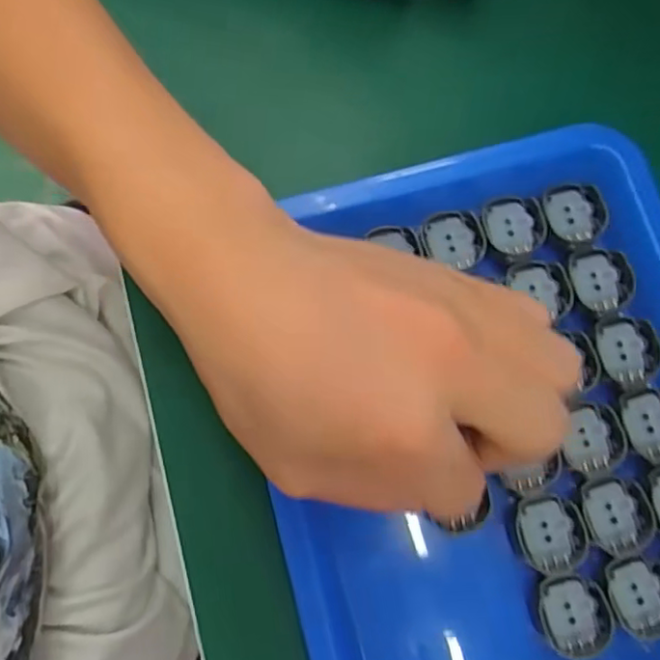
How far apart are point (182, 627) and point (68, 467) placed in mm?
124

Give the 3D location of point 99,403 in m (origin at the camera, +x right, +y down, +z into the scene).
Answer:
(-0.132, 0.042, 0.348)

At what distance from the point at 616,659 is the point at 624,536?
4.3cm

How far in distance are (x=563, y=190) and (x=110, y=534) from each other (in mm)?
287

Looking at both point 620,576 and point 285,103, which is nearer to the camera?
point 620,576

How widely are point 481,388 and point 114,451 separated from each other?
0.808ft

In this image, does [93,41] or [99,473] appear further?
[99,473]

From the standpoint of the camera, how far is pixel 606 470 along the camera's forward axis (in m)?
0.235

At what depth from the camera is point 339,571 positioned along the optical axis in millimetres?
232

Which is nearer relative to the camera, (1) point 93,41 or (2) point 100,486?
(1) point 93,41

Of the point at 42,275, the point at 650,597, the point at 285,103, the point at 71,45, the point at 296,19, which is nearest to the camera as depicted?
the point at 71,45

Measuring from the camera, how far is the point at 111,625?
33.1cm

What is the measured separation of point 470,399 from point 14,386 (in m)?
0.271

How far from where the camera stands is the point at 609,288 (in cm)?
25.0

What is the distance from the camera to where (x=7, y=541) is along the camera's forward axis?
0.258 m

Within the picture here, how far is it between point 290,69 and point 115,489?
0.796ft

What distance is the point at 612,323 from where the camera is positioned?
245 mm

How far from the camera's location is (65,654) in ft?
1.052

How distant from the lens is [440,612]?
0.234m

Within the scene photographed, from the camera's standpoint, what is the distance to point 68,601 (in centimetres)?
32.2

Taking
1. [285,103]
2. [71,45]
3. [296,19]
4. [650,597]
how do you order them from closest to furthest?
[71,45] < [650,597] < [296,19] < [285,103]

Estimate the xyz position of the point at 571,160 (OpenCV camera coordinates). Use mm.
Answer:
(98, -69, 247)

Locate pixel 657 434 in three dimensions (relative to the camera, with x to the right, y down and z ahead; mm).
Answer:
(128, 41, 238)
